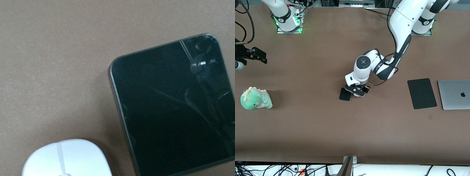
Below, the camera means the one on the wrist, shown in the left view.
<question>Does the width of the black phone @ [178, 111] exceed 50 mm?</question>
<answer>Yes.</answer>
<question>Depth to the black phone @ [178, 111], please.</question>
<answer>About 5.6 in.</answer>
